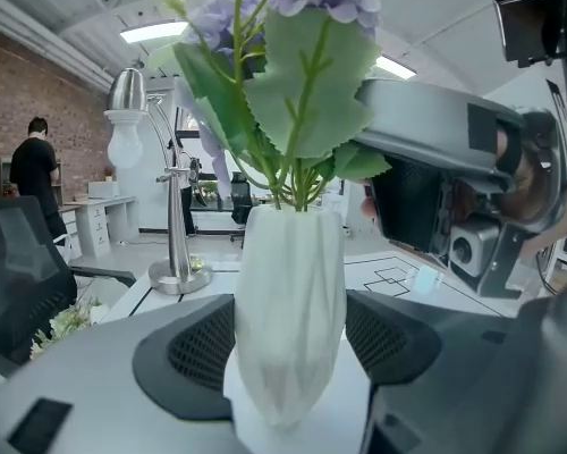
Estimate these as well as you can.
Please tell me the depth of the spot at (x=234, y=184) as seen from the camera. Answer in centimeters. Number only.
269.3

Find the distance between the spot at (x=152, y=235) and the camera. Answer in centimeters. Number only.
272.2

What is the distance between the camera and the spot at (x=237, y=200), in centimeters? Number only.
270.1

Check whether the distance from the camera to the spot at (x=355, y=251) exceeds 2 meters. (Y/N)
Y

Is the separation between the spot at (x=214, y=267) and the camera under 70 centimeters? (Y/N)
Y

